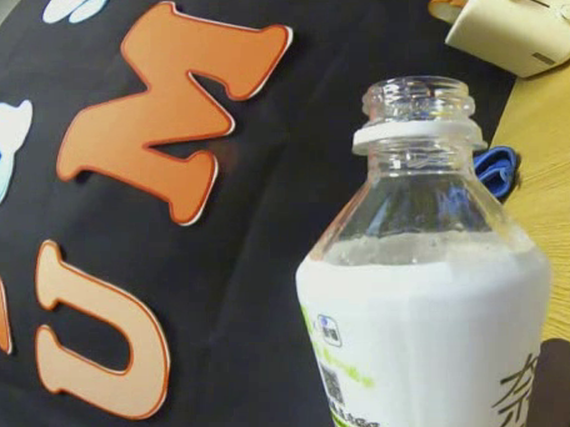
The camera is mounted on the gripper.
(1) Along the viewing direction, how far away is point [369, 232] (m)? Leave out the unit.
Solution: 0.080
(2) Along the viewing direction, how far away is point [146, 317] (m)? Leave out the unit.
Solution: 0.585
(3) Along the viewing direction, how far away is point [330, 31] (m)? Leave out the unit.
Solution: 0.567
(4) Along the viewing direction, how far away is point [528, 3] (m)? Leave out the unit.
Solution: 0.364
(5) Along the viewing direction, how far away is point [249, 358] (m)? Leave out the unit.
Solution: 0.579
